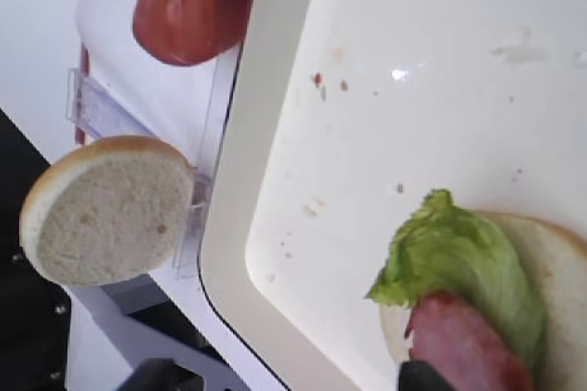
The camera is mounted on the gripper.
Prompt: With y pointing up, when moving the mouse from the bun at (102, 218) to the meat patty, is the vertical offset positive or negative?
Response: negative

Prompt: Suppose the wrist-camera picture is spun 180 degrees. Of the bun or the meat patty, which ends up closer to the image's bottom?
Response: the bun

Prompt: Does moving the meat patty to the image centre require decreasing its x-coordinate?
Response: yes

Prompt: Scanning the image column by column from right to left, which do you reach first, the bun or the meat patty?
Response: the meat patty

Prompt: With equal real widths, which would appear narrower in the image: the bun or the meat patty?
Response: the bun

